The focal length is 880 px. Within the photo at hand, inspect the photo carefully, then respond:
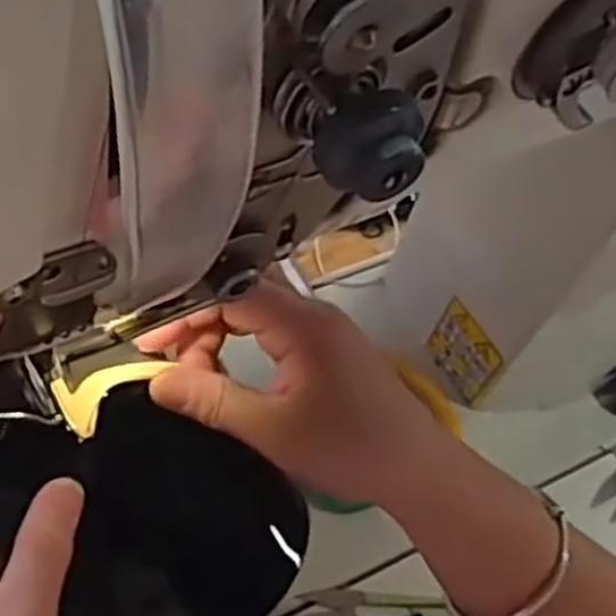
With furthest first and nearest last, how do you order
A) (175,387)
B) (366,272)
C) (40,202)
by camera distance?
(366,272) > (175,387) > (40,202)

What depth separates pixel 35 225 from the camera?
188mm

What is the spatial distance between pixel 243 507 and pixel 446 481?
0.10 m

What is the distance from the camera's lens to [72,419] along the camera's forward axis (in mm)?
328

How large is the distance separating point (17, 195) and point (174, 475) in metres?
0.25

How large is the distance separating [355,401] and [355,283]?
27.1 centimetres

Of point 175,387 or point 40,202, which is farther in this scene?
point 175,387

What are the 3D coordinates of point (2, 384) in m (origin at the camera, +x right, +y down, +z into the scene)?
(-0.108, 0.027, 0.300)

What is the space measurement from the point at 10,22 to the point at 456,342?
0.44 m

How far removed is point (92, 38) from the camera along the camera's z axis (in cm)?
15.3

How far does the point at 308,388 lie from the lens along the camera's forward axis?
33.8cm

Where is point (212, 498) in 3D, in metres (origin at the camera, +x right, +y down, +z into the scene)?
(-0.045, 0.089, 0.405)

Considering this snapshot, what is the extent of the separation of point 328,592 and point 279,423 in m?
0.19

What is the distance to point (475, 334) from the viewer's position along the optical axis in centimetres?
53.3

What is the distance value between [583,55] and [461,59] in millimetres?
28

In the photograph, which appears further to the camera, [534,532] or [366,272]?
[366,272]

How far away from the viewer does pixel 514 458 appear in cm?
55.2

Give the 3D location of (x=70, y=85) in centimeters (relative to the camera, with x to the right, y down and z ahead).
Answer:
(-4.4, -4.1, 15.9)

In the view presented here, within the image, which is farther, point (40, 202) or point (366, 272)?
point (366, 272)

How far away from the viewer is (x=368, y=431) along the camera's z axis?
1.116ft

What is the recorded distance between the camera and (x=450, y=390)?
0.57 meters

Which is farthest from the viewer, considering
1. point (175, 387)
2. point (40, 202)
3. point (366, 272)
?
point (366, 272)

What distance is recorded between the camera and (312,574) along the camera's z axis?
0.49 meters
